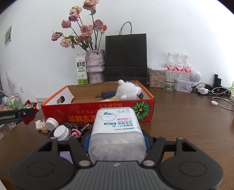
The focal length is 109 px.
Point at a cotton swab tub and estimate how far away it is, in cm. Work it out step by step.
Location: (117, 128)
Opposite edges: (90, 135), (142, 134)
Span in the image = √((142 − 90)² + (135 − 134)²) = 52 px
True span ≈ 5.4 cm
Depth = focal length × true span / span in the image = 109 × 5.4 / 52 = 11.3 cm
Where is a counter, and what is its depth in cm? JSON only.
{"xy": [190, 124], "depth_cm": 27.1}
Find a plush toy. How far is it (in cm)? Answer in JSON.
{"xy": [128, 91], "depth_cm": 25.7}
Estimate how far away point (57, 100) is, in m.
0.359
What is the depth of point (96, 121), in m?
0.128
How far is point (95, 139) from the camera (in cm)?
10.2
